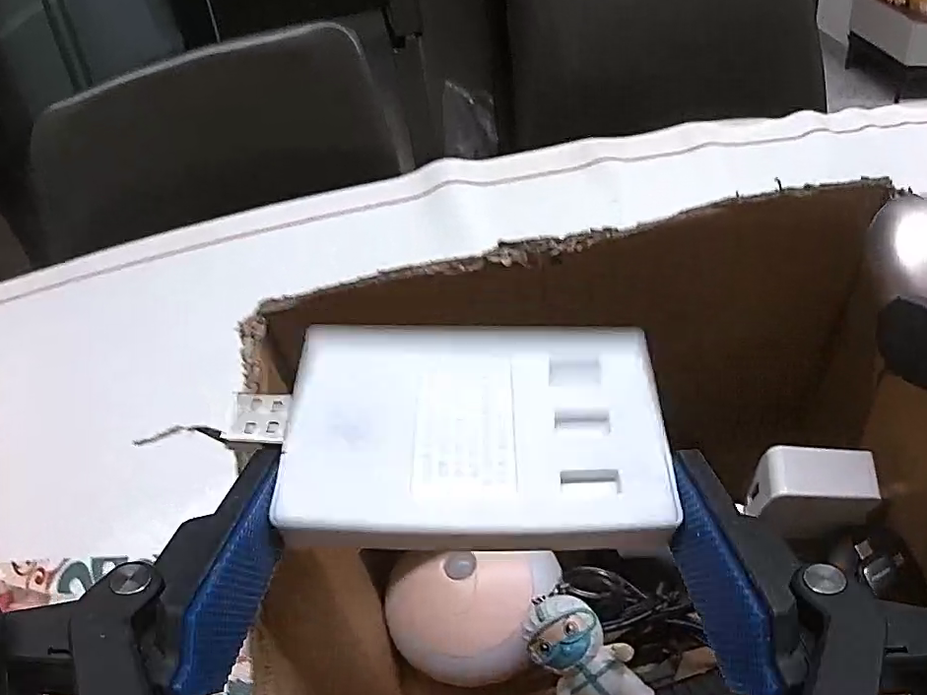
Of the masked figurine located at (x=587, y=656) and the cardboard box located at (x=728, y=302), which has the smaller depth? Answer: Pretty sure it's the masked figurine.
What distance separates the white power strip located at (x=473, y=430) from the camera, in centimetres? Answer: I'd say 11 centimetres.
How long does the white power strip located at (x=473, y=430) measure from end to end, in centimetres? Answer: I make the white power strip located at (x=473, y=430) about 7 centimetres.
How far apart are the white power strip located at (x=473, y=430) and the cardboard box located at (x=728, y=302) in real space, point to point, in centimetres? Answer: Straight line: 14 centimetres.
